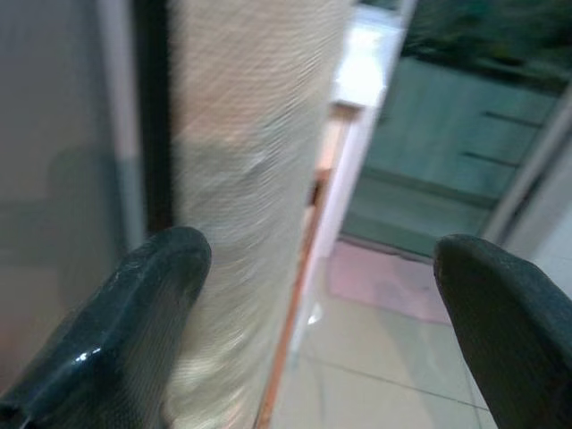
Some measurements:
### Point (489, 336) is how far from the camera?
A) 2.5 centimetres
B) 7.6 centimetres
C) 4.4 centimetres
B

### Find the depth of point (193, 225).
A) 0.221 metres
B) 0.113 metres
B

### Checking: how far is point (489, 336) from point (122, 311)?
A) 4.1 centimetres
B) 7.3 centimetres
B

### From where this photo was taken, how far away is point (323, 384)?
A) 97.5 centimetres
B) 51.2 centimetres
A

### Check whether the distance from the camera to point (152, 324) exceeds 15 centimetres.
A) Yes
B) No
B

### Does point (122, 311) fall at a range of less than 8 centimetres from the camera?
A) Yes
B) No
A

